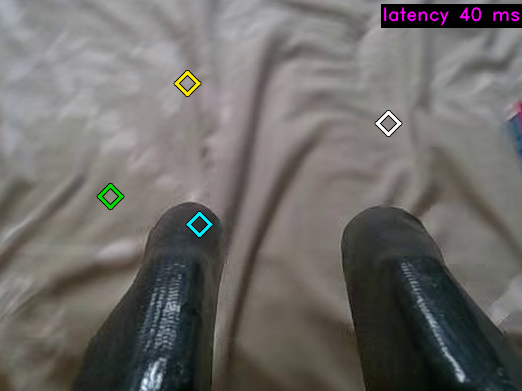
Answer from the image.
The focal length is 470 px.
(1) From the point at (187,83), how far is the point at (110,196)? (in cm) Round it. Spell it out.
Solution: Twelve centimetres
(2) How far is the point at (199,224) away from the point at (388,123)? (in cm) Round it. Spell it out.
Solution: Thirty-two centimetres
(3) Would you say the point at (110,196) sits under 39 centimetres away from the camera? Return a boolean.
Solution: True
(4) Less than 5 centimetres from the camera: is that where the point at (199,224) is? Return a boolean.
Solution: False
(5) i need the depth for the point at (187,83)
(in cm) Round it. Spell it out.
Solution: Thirty-seven centimetres
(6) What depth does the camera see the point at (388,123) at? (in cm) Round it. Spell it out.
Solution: Thirty-eight centimetres
